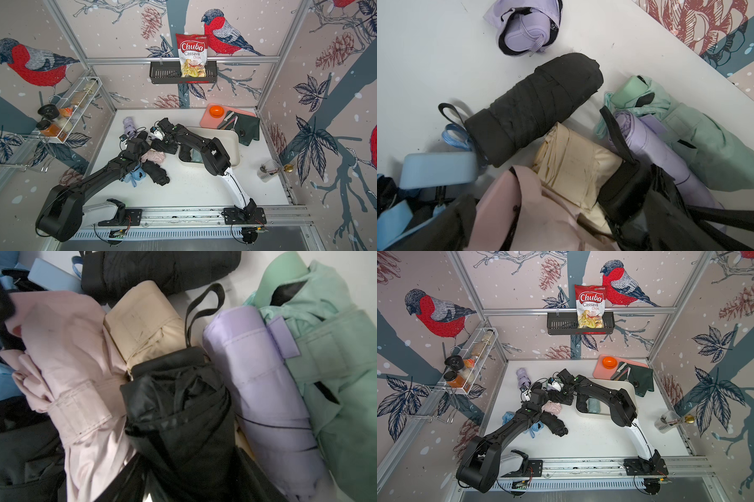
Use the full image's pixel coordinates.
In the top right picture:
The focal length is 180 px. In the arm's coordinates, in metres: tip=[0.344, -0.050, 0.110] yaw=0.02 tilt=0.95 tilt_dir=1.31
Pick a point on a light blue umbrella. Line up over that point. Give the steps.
Light blue umbrella: pixel (386, 213)
Going straight down, the gripper lands at: (541, 196)
Error right in the image ≈ -0.094 m
Error up in the image ≈ -0.008 m
Image right, in the arm's axes = (cos(yaw), sin(yaw)) = (cos(0.02), sin(0.02)) = (1.000, 0.020)
Image up, in the arm's axes = (-sin(yaw), cos(yaw)) = (-0.020, 1.000)
Move = error right × image right + error up × image up = -0.094 × (1.000, 0.020) + (-0.008) × (-0.020, 1.000) = (-0.094, -0.010) m
Goal = tip + move = (0.344, -0.050) + (-0.094, -0.010) = (0.250, -0.060) m
Distance to move = √((-0.094)² + (-0.010)²) = 0.095 m
Lined up before moving (within 0.02 m)? 0.095 ≥ 0.02, so no
